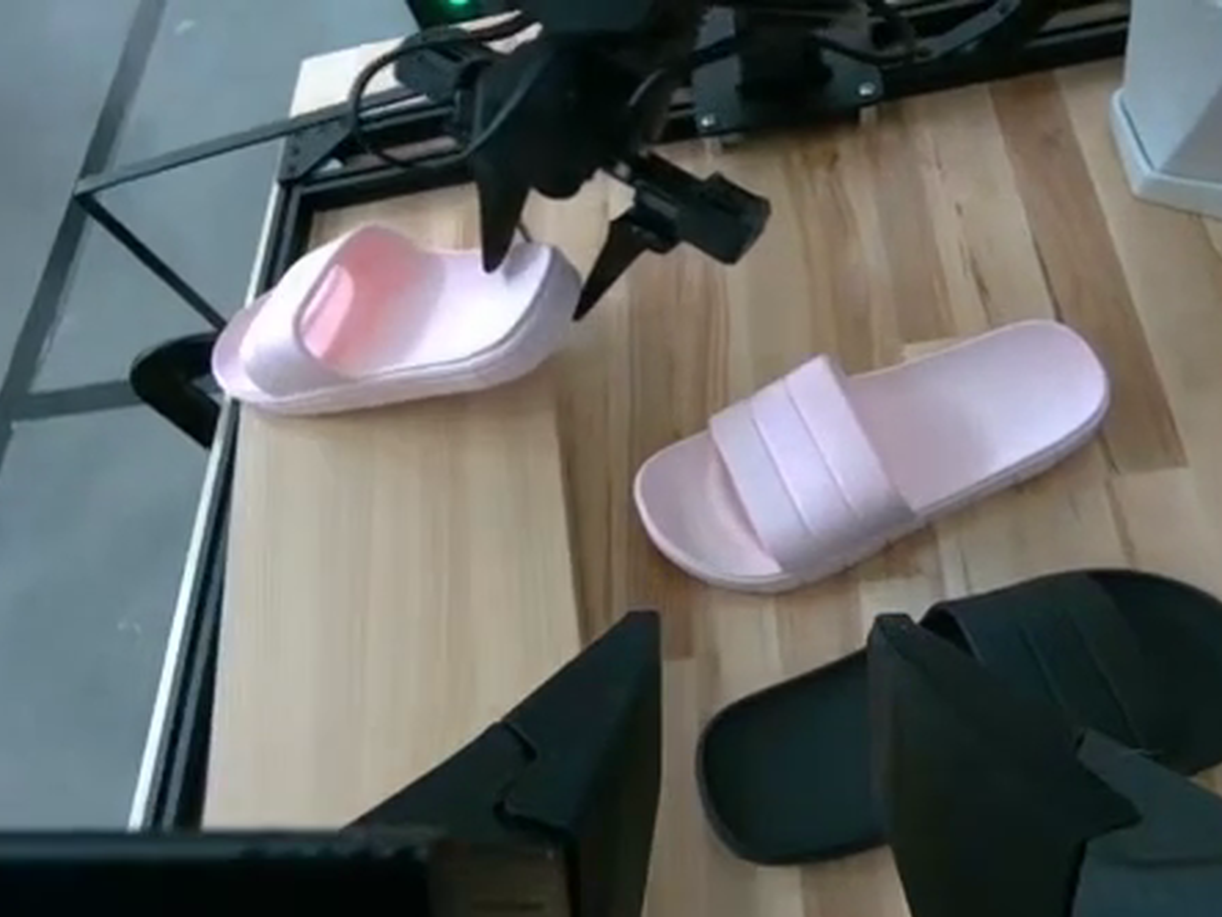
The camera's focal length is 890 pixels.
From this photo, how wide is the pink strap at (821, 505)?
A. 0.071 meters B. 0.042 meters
A
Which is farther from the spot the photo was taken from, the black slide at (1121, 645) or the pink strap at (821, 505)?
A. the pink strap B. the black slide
A
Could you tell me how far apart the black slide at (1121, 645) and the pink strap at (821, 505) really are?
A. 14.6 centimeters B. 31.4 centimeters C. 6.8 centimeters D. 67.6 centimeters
A
